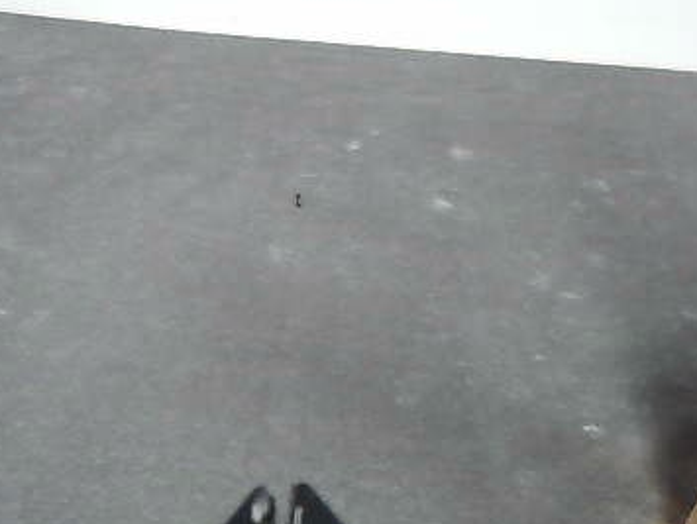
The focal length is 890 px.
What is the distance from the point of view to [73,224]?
16.81 inches

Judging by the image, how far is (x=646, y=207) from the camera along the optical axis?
19.81 inches

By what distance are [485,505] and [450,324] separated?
0.104m

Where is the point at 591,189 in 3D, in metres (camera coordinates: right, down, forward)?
(0.137, -0.041, 0.517)

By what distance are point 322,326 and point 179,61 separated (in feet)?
1.130

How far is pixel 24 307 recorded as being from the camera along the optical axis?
36.5cm

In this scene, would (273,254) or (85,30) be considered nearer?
(273,254)

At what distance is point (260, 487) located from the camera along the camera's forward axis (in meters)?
0.291

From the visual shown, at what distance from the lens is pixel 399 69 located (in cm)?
67.2

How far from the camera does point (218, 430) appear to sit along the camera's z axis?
31.3 centimetres

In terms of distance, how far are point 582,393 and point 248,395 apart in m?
0.130

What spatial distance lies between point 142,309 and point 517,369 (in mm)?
157

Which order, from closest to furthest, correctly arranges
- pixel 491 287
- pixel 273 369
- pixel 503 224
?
pixel 273 369 → pixel 491 287 → pixel 503 224

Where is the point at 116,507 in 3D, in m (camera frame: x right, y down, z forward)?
(-0.074, 0.078, 0.277)

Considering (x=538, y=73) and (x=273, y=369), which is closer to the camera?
(x=273, y=369)

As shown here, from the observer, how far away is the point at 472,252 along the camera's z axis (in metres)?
0.441

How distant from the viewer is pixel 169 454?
0.301m

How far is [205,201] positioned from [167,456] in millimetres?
190

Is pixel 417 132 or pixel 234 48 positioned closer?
pixel 417 132

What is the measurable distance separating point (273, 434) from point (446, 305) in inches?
4.61

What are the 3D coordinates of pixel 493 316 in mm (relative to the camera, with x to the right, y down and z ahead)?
(63, 24, 394)

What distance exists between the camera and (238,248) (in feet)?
1.389

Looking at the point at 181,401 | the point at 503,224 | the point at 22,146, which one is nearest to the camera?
the point at 181,401
